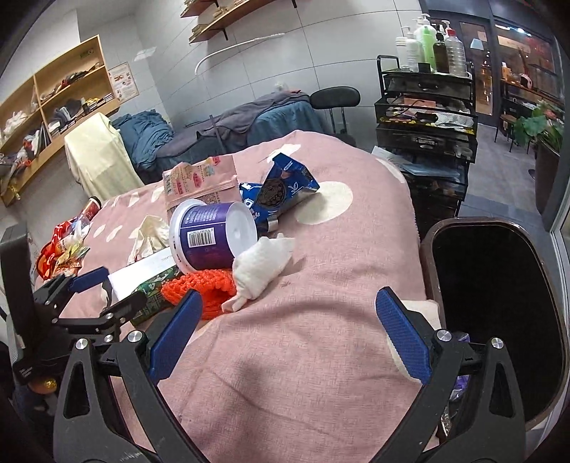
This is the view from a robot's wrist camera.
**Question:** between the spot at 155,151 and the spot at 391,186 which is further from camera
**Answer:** the spot at 155,151

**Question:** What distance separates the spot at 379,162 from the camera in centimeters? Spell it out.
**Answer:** thirty-two centimetres

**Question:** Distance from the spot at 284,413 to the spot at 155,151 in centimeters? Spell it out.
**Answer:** two hundred one centimetres

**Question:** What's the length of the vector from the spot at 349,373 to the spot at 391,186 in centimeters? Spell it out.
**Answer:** twenty-four centimetres

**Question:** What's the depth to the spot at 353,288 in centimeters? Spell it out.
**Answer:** fifteen centimetres

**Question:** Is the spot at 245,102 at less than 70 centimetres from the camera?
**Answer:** no

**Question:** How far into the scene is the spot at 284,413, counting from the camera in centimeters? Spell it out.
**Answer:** nine centimetres

